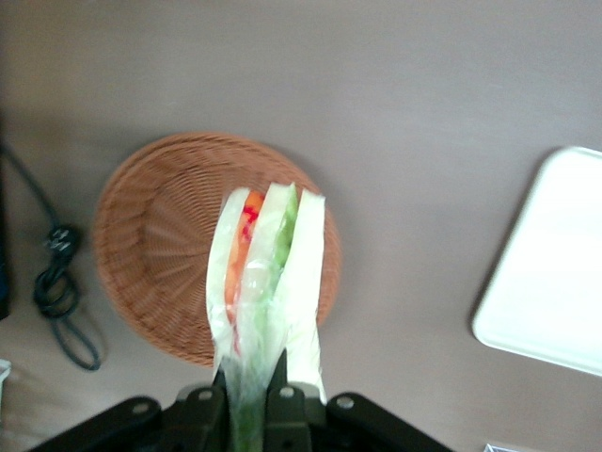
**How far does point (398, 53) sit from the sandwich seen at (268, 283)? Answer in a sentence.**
In the real scene, the sandwich seen at (268, 283) and point (398, 53) are separated by 35.9 cm, point to point.

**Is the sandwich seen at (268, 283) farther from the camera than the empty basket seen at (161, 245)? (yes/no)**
No

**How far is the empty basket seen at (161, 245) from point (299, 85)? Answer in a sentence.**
The straight-line distance between the empty basket seen at (161, 245) and point (299, 85) is 26.5 cm.

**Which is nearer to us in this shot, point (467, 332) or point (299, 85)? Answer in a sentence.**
In the comparison between point (467, 332) and point (299, 85), the closer to the camera is point (299, 85).

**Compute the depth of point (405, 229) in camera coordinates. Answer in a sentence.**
Along the camera's viewing axis, point (405, 229) is 45.8 cm out.

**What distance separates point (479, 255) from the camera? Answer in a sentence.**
The distance from the camera to point (479, 255) comes out to 46.0 cm.

